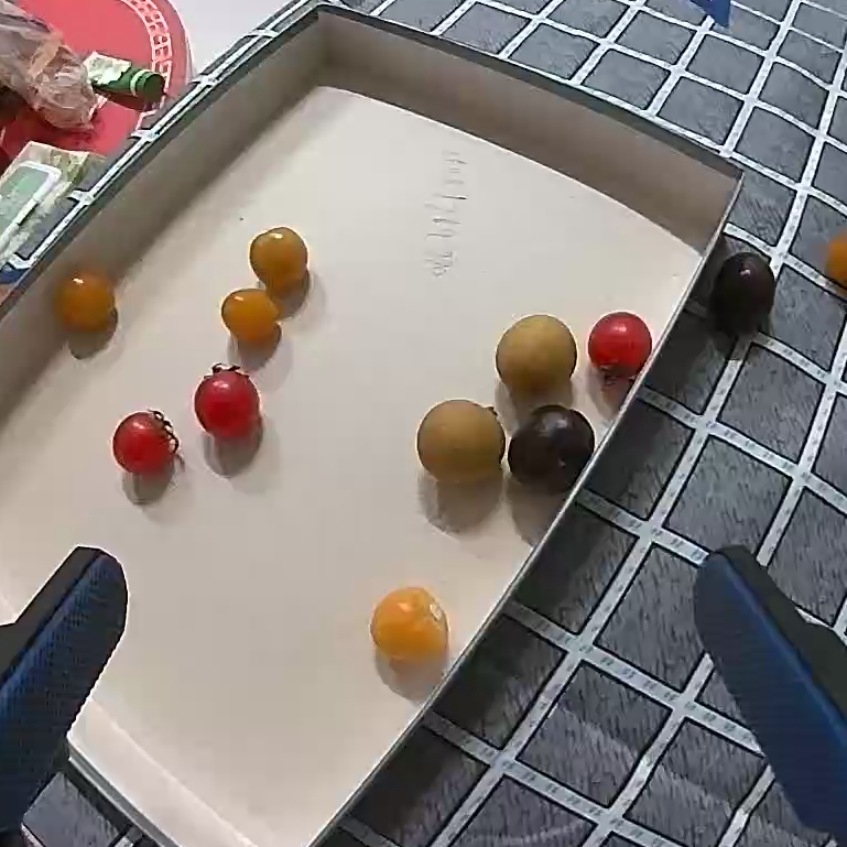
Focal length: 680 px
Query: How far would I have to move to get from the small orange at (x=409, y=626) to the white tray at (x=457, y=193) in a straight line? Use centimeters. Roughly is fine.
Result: approx 17 cm
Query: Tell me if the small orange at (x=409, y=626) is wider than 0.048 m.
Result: no
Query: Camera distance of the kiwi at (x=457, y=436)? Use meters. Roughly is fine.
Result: It's 0.20 m away.
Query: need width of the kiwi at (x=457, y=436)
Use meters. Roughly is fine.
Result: Something like 0.03 m.
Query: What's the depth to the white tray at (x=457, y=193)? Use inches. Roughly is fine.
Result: Around 10 in.
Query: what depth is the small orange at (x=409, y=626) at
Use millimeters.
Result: That's 179 mm.
